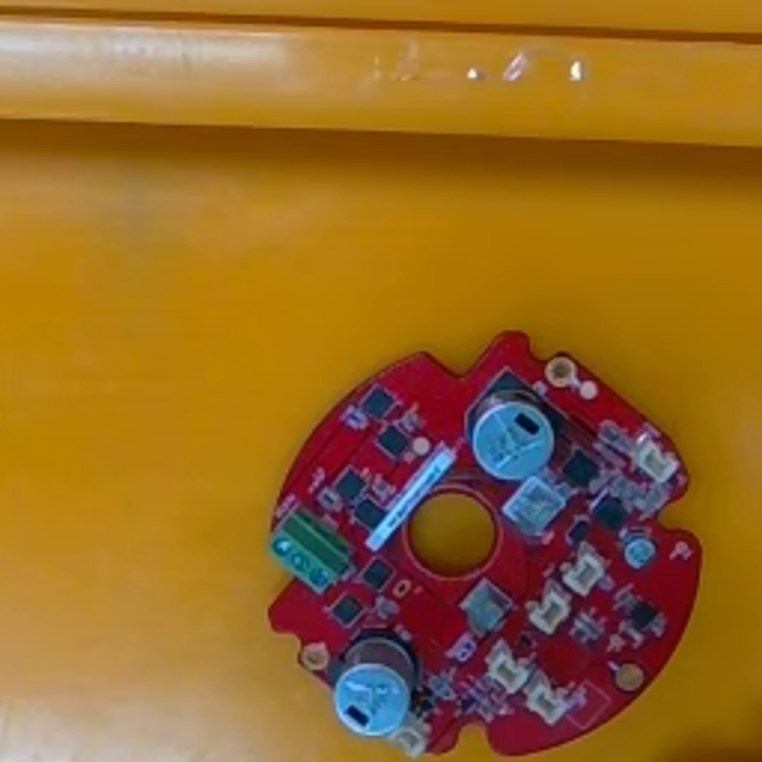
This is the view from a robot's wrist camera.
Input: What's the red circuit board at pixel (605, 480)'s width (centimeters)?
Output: 9.1 centimeters.
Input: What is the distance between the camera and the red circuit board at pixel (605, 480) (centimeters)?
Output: 24.8 centimeters.
